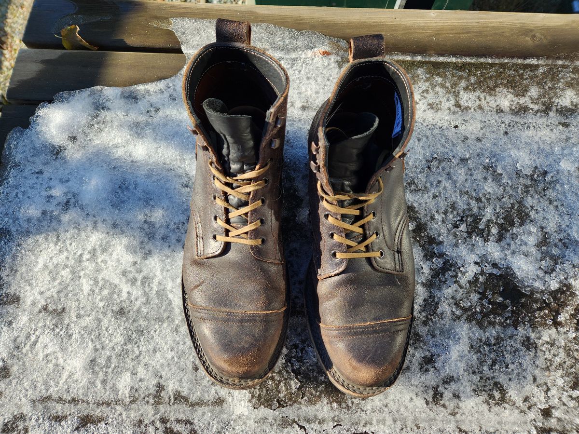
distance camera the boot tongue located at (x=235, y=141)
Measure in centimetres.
~37.1 centimetres
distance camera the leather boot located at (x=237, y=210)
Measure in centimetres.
~40.0 centimetres
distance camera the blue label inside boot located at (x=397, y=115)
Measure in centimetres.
~39.0 centimetres
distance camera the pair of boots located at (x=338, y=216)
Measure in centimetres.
~40.0 centimetres
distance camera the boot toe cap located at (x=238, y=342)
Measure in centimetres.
~38.5 centimetres
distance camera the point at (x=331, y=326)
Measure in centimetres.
~39.9 centimetres
